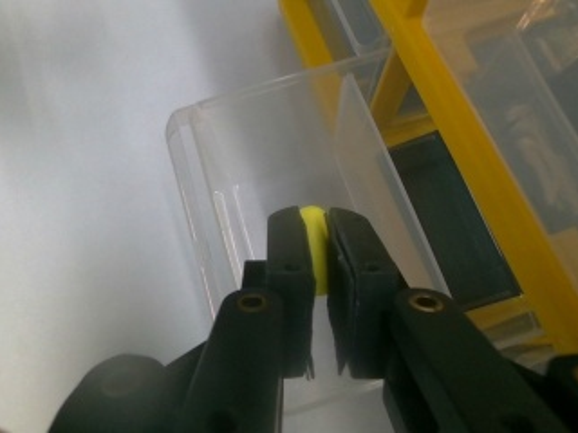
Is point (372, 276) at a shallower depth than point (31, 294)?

yes

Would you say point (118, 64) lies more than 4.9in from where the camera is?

yes

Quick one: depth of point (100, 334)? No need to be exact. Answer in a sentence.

From the viewpoint of this photo, point (100, 334) is 9in away.

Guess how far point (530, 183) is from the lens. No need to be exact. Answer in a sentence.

Point (530, 183) has a depth from the camera of 5in.

